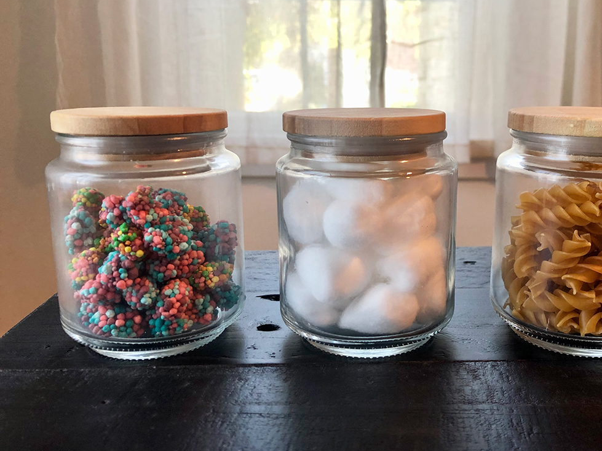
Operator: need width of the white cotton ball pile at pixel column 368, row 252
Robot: 8cm
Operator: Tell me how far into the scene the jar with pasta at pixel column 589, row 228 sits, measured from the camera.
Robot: 38cm
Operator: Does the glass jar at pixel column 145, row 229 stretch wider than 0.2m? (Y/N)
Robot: N
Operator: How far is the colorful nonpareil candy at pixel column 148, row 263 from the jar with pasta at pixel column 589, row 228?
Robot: 20cm
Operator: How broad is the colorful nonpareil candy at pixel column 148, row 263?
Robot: 8cm
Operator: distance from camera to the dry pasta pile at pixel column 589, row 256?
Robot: 39cm
